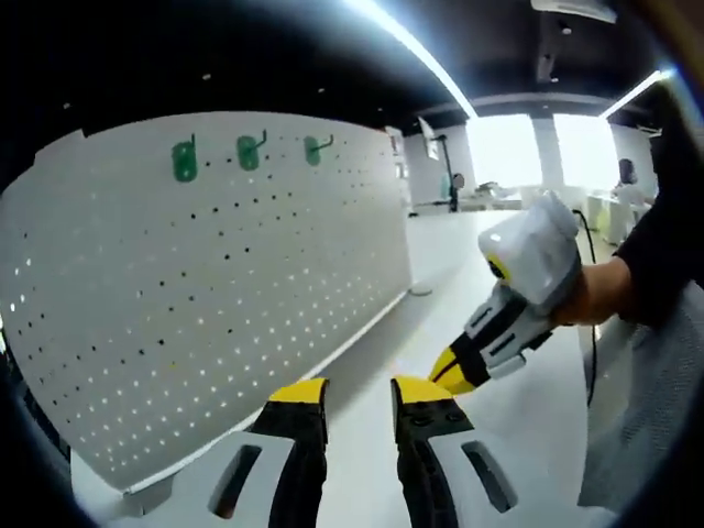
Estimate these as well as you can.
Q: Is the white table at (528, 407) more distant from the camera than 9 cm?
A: Yep
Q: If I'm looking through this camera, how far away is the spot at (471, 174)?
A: Estimated at 418.5 cm.
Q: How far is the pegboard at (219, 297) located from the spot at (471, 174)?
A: About 512.7 cm apart.
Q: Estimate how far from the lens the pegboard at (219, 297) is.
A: Maybe 21.5 cm.
